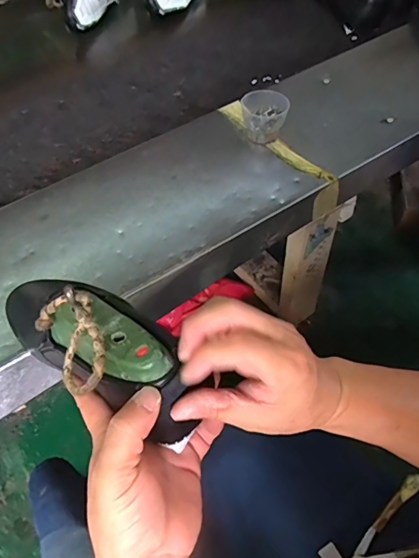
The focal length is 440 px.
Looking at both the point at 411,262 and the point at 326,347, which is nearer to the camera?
the point at 326,347

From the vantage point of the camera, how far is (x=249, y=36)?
87.7 cm

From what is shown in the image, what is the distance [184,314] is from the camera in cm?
126.7

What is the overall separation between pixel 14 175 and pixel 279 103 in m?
0.408

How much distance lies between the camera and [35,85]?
2.732 ft

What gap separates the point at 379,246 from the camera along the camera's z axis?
1387 mm

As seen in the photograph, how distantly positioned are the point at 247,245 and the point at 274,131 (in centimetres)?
17.8

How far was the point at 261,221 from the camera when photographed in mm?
547

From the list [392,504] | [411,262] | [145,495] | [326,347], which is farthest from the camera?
[411,262]

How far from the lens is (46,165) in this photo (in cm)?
68.4

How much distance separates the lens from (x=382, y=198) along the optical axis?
1618 mm

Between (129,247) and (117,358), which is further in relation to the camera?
(129,247)

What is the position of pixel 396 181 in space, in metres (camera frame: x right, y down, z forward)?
(0.594, -0.311, 1.409)

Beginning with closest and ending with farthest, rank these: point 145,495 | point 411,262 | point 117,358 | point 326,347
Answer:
1. point 145,495
2. point 117,358
3. point 326,347
4. point 411,262

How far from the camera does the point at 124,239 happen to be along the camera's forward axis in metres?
0.538

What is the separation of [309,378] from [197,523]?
12.2 cm

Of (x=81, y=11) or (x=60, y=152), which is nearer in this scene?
(x=60, y=152)

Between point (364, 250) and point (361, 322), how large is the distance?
28.0 cm

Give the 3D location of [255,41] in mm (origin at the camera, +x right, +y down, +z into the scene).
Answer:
(89, -461, 862)

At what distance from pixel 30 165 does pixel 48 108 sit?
145mm

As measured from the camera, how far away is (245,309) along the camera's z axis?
0.284 m

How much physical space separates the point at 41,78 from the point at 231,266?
0.597 m

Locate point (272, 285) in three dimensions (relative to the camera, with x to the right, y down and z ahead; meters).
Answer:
(0.169, 0.018, 1.197)
